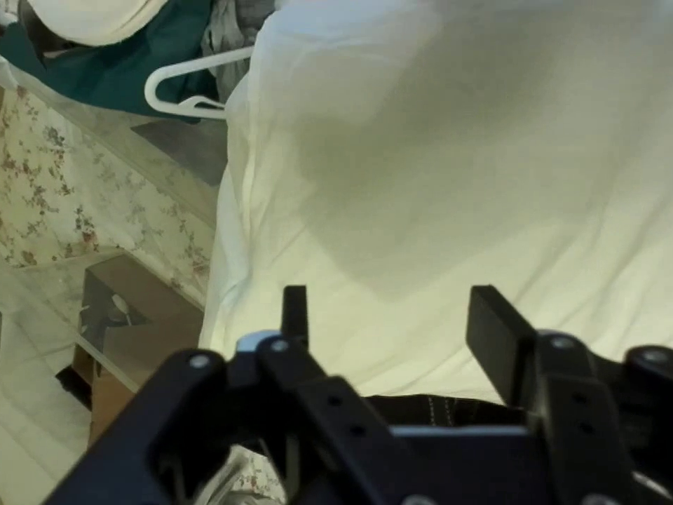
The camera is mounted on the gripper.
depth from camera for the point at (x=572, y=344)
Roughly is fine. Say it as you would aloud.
Five inches
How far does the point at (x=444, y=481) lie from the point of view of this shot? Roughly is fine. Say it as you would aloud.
Three inches
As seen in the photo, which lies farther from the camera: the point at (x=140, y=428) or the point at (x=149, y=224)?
The point at (x=149, y=224)
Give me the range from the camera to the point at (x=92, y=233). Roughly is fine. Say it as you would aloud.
Forty-two inches
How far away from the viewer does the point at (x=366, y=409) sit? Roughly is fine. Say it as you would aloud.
Four inches
